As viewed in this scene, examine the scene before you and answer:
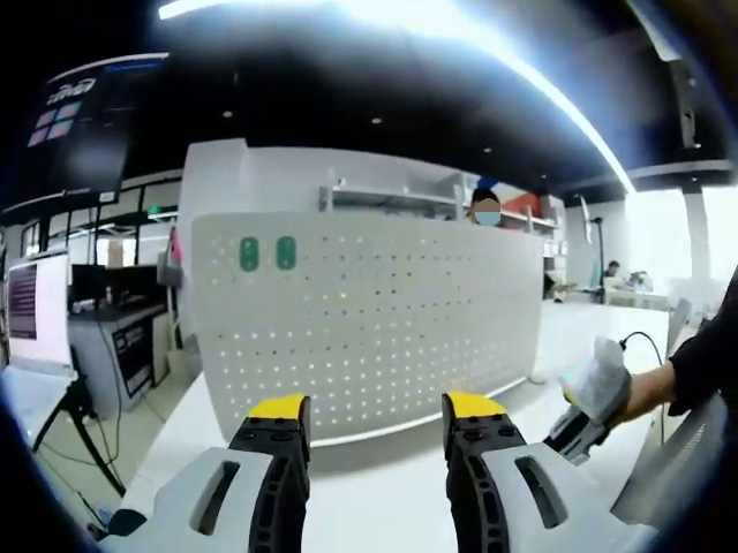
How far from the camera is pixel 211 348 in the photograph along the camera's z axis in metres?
0.28

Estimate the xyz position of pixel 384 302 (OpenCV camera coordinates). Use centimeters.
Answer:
(1.7, 3.2, 36.4)

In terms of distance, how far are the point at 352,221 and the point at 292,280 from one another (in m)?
0.12

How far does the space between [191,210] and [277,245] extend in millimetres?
2649

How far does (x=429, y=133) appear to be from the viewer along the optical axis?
244.0 cm

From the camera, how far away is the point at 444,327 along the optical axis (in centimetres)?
40.5

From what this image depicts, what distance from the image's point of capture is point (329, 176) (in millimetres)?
2138

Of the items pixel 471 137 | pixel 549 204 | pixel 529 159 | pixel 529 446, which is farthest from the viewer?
pixel 549 204

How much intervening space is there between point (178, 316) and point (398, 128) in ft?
10.33

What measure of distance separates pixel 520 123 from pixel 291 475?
3.29m

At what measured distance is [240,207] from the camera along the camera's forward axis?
7.807 ft

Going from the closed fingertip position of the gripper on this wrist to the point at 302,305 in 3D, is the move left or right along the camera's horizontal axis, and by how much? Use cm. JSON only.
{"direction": "left", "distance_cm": 9.3}

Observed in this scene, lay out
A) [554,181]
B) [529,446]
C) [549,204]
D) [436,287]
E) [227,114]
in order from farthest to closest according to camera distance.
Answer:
[549,204] > [554,181] > [227,114] > [436,287] > [529,446]

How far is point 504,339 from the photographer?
46.6cm

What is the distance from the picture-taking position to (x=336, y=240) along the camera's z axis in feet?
1.10

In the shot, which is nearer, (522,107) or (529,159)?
(522,107)

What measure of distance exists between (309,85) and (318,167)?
1.11m

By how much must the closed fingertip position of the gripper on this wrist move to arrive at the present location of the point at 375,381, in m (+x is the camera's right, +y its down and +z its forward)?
(0.007, 0.109, 0.242)

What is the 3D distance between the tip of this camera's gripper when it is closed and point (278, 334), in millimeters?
229

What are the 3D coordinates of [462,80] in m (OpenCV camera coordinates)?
(0.831, -1.856, 1.570)

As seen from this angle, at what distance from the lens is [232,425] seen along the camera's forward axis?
28.9cm

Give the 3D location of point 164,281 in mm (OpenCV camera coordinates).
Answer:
(-1977, 5, 1696)

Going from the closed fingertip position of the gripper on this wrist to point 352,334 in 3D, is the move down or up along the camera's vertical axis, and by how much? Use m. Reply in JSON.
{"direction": "down", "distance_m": 0.027}

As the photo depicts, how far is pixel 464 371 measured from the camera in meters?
0.43

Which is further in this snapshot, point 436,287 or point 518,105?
point 518,105

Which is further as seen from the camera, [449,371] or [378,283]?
[449,371]

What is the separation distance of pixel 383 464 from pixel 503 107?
9.781 ft
